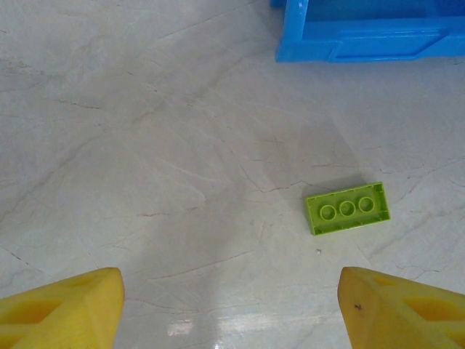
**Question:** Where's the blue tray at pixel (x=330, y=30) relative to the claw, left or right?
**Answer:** right

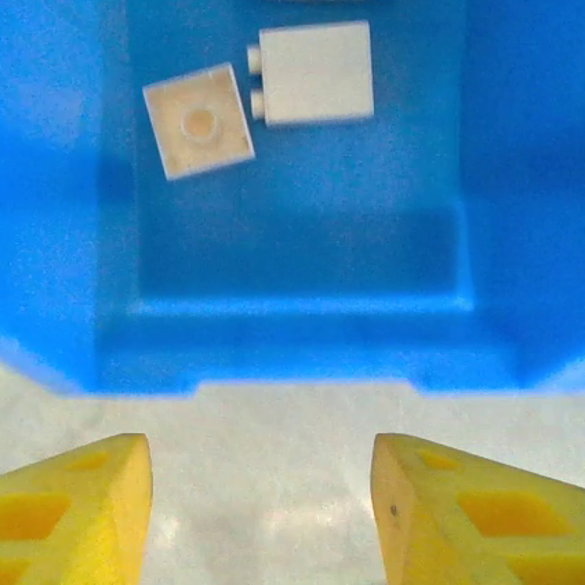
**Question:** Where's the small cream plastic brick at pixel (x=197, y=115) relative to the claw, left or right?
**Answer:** left

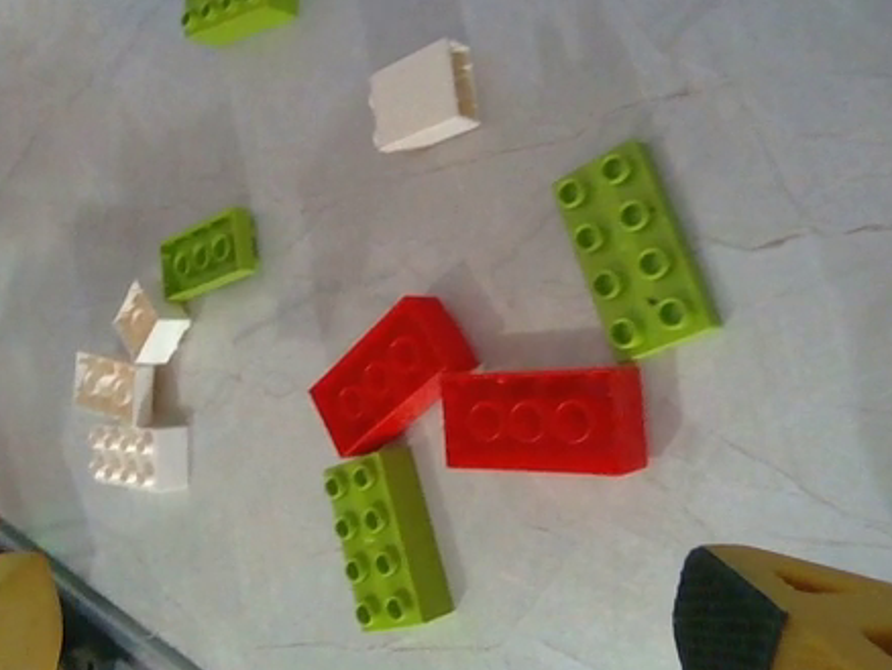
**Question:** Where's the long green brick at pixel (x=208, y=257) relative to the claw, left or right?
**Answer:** left

